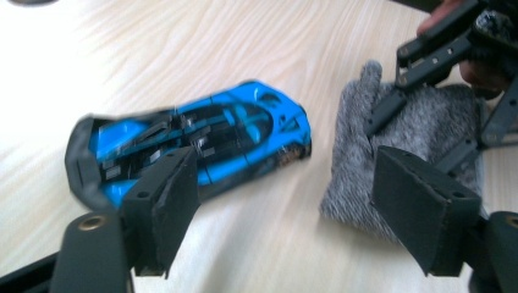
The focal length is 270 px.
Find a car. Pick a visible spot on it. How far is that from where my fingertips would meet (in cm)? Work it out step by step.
Where the fingertips would meet: at (281, 164), depth ≈ 11.4 cm
Car: at (243, 125), depth ≈ 17.3 cm
Ahead = object depth − fingertip depth = 17.3 − 11.4 = 5.9 cm
Right of the fingertips ≈ -2.0 cm
Down from the fingertips ≈ -2.1 cm
Distance = √(ahead² + right² + down²) = √(5.9² + (-2.0)² + (-2.1)²) = 6.6 cm
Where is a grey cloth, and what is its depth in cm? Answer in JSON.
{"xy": [436, 121], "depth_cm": 18.3}
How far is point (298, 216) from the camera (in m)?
0.170
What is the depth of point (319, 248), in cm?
16.1
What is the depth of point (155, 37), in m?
0.253
